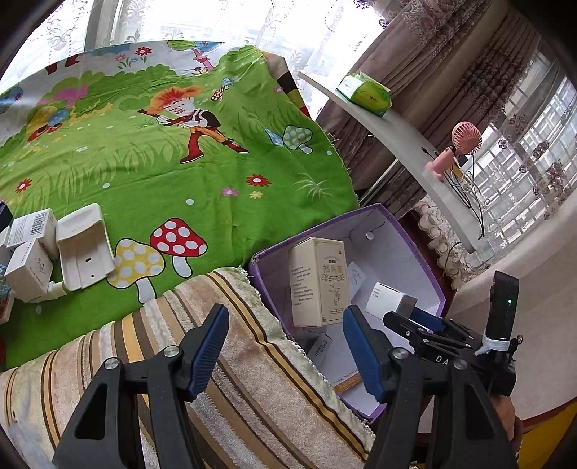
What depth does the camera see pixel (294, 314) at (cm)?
From the viewpoint of this photo, pixel (294, 314) is 25.1 cm away.

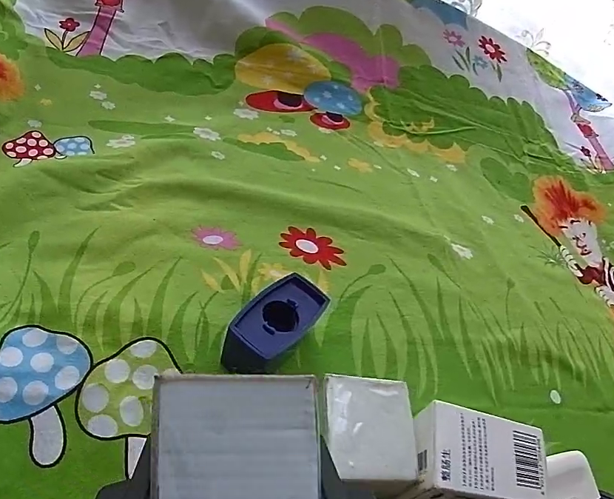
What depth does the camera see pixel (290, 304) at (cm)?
From the viewpoint of this photo, pixel (290, 304) is 20.7 cm away.

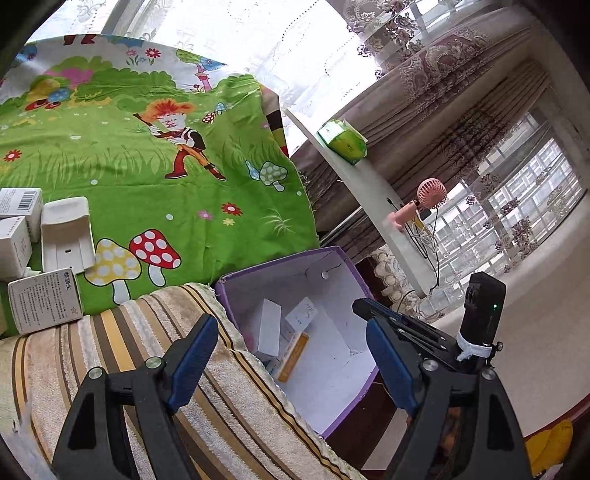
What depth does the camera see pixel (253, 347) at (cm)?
From the viewpoint of this photo, pixel (253, 347) is 29.4 cm away.

